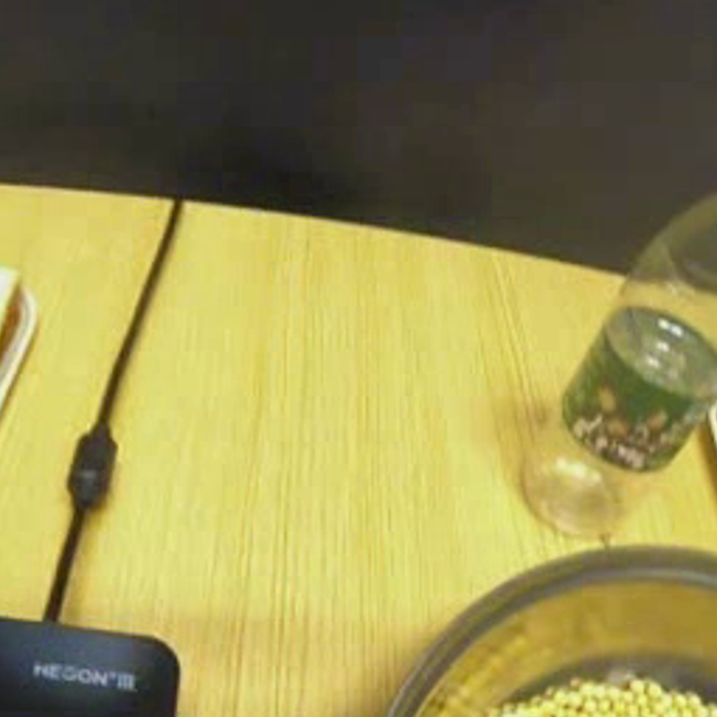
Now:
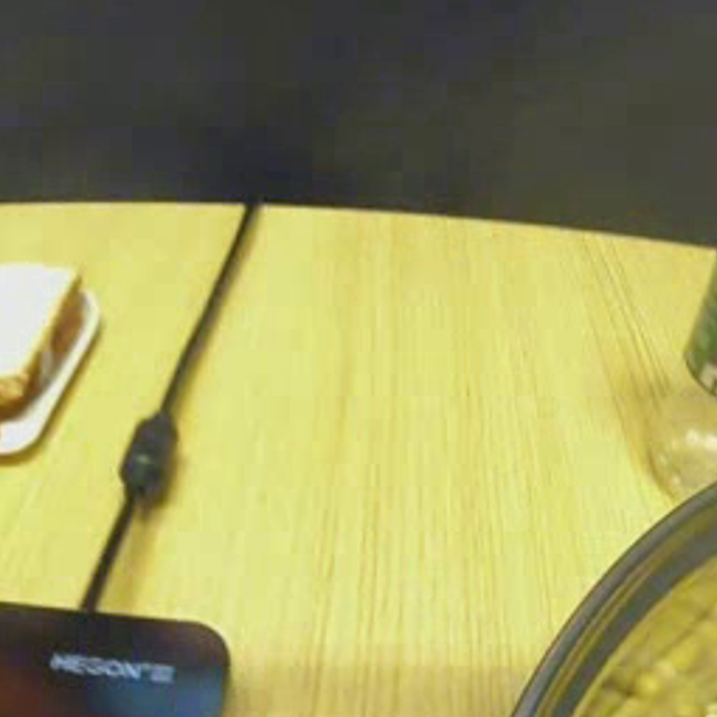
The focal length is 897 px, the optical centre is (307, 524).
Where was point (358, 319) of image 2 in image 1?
[273, 331]
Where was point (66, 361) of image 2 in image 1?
[8, 363]
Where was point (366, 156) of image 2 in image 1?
[290, 161]
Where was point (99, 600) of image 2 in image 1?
[60, 608]
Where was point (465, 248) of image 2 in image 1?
[372, 261]
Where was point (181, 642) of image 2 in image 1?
[140, 654]
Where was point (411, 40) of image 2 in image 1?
[348, 59]
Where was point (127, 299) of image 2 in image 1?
[60, 295]
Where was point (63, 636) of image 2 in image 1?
[39, 647]
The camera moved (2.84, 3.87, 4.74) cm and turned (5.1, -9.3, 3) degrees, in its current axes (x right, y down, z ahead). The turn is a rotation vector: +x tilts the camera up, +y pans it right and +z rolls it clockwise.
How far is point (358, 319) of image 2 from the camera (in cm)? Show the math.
In image 1: (273, 331)
Lens distortion: too large to triangulate
Depth ~ 43.3 cm
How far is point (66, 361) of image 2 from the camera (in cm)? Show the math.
In image 1: (8, 363)
Lens distortion: too large to triangulate
Depth ~ 38.8 cm
